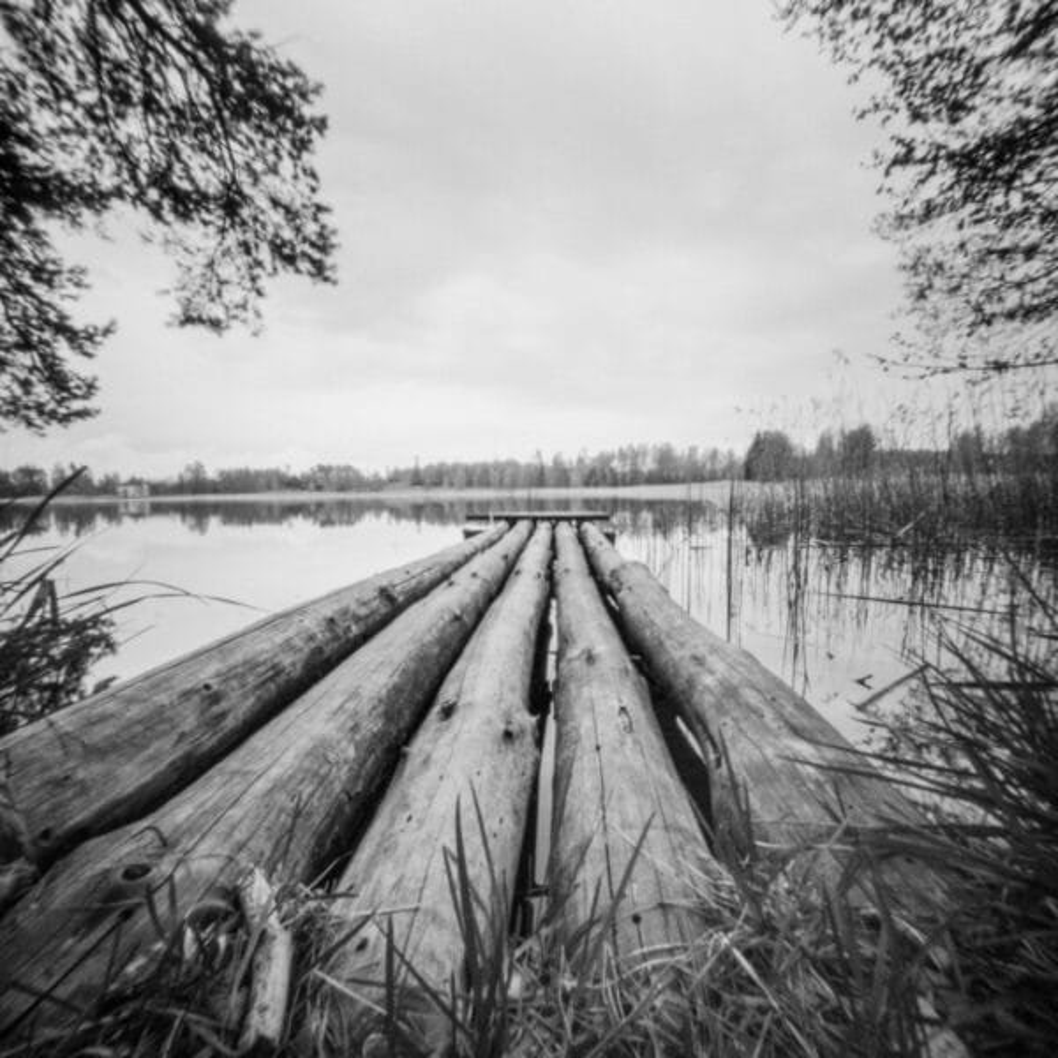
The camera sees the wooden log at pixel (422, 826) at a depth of 105 cm.
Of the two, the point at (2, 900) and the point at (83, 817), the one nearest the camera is the point at (2, 900).
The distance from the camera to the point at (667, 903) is 87 cm.
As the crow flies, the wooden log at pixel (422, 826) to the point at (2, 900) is 63 cm.
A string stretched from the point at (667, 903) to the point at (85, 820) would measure 103 cm.
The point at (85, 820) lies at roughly 99 cm from the camera.
